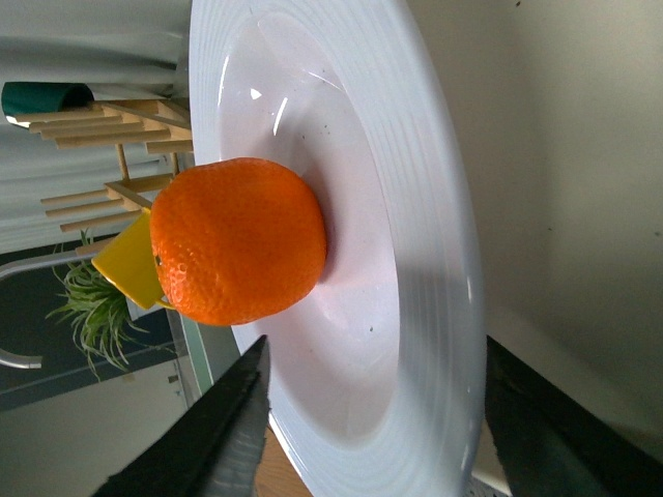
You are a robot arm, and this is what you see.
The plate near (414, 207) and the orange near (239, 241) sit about 8.0 centimetres from each other.
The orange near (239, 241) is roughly 6.5 centimetres across.
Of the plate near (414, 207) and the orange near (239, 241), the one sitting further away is the orange.
